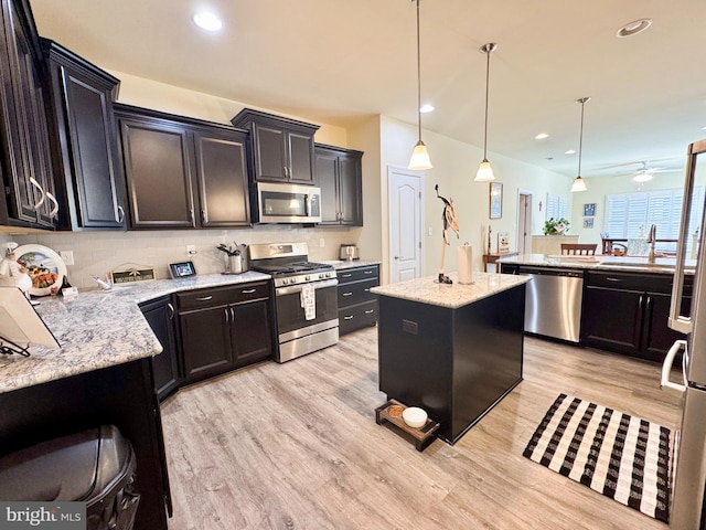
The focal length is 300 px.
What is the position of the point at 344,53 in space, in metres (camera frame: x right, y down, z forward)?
(-0.07, -1.74, 2.50)

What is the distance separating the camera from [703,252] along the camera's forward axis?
1114 mm

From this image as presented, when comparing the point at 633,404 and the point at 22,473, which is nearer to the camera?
the point at 22,473

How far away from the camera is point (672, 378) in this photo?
268 cm

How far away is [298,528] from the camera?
1393mm

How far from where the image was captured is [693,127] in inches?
187

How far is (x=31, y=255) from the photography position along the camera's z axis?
2.21m

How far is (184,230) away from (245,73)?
157cm

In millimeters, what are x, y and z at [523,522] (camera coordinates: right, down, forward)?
(781, 1181, 1392)

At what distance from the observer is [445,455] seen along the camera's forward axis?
1.81 m

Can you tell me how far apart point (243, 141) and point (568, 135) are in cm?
519

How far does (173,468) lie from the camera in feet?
5.75

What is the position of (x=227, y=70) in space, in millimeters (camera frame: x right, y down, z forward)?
(-1109, -1725, 2689)

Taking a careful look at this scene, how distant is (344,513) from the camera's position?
1.46 m

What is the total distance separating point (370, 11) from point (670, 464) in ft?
10.4

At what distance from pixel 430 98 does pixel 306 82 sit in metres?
1.41

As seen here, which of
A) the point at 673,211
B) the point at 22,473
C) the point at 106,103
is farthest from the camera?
the point at 673,211

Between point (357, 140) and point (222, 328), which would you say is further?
point (357, 140)

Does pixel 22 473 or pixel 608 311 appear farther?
pixel 608 311

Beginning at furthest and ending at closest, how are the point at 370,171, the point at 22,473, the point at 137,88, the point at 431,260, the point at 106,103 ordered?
the point at 431,260
the point at 370,171
the point at 137,88
the point at 106,103
the point at 22,473

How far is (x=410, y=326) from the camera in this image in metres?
2.03

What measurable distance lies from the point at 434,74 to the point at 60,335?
3332 mm

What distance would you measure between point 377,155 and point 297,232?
1.46 meters
